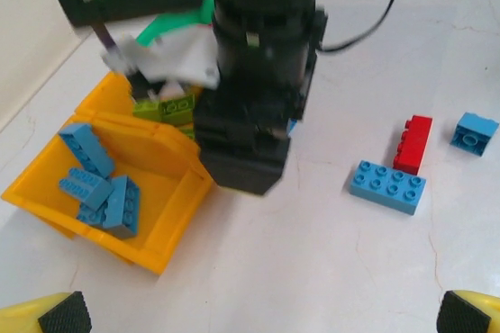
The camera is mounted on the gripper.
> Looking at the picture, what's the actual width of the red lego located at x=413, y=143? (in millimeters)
roughly 23 millimeters
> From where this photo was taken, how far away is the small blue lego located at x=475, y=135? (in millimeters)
Maybe 340 millimeters.
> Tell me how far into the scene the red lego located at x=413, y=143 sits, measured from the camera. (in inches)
It's 13.4 inches away.
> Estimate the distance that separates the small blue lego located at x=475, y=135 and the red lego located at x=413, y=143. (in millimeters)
My estimate is 60 millimeters.
